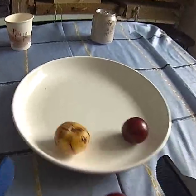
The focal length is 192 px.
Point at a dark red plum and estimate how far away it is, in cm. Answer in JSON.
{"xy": [135, 130], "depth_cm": 26.2}
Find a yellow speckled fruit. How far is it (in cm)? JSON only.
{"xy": [72, 140], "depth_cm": 23.2}
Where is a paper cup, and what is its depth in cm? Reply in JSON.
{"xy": [19, 31], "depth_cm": 41.4}
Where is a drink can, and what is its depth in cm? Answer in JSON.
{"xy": [103, 26], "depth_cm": 47.6}
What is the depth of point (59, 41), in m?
0.508
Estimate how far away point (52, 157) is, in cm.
23.2
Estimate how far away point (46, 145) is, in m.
0.253
